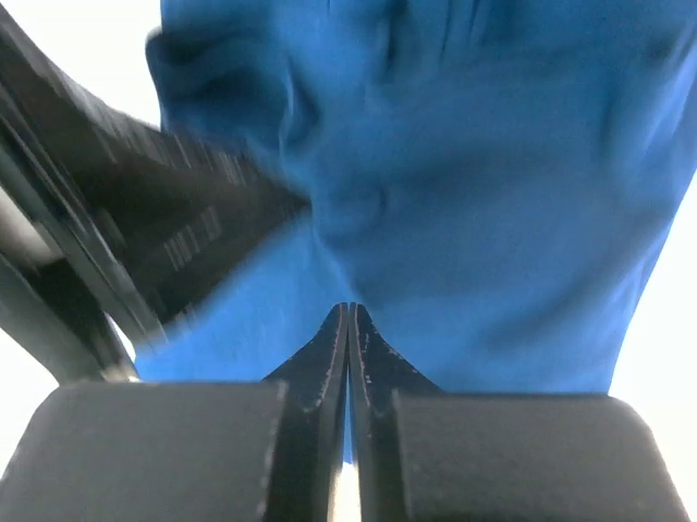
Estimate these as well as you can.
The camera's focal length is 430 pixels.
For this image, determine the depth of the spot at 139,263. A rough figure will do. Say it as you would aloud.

Thirteen centimetres.

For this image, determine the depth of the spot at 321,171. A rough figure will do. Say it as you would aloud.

Seventeen centimetres.

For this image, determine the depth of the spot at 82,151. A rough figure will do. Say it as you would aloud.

Eleven centimetres.

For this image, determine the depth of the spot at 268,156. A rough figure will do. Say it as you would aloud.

Seventeen centimetres.

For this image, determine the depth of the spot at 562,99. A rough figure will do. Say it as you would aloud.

Fourteen centimetres.

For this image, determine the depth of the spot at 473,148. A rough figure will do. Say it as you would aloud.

Fifteen centimetres.

